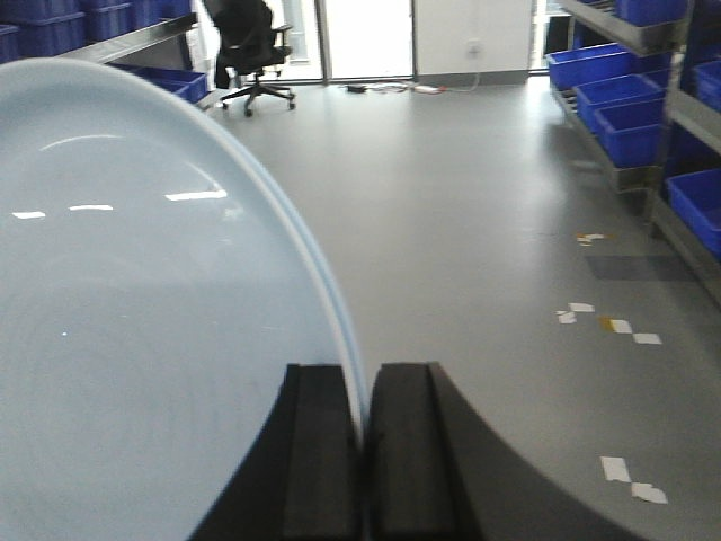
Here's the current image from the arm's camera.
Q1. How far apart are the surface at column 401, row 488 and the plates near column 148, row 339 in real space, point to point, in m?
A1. 0.103

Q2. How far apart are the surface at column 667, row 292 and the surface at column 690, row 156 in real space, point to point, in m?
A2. 0.630

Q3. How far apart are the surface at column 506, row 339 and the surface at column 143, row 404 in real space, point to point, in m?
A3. 1.630

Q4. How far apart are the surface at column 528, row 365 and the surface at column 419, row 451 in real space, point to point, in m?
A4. 1.599

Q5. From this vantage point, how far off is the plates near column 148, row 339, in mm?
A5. 159

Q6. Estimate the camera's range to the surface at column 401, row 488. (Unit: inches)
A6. 3.2

